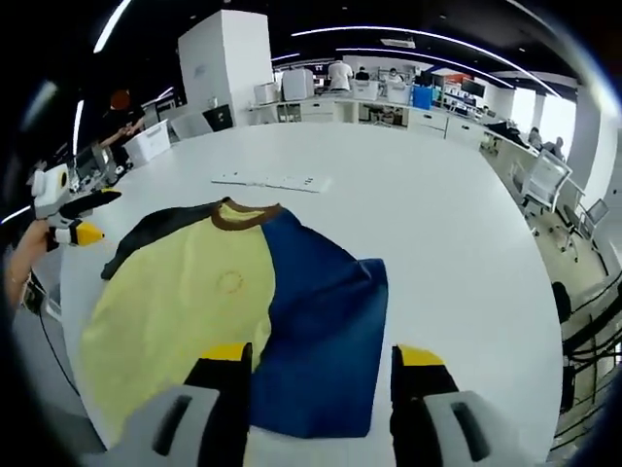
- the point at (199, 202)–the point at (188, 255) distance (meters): 0.166
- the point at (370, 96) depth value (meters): 1.595
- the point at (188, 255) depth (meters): 0.263
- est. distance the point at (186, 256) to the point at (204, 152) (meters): 0.643
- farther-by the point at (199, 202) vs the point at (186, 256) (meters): 0.112
